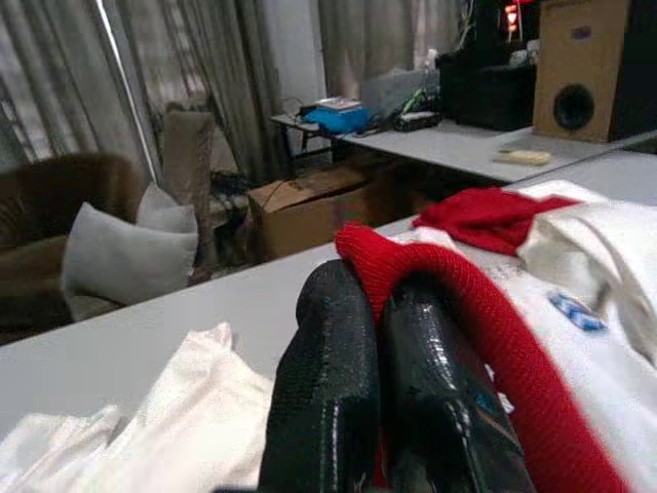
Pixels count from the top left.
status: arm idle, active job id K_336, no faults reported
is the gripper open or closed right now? it looks closed, or nearly so, with the two black fingers close together by the red cloth.
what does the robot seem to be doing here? it looks like it's picking up or sorting pieces of cloth on a table.
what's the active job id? K_336
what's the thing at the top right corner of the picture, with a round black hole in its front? a wooden speaker box
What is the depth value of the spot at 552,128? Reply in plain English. 105.9 cm.
